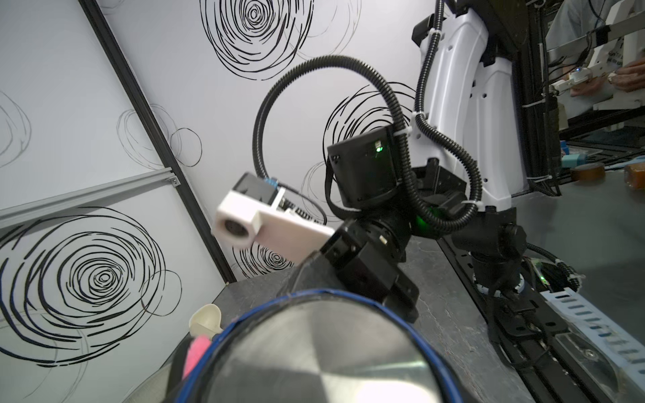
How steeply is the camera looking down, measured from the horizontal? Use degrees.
15 degrees.
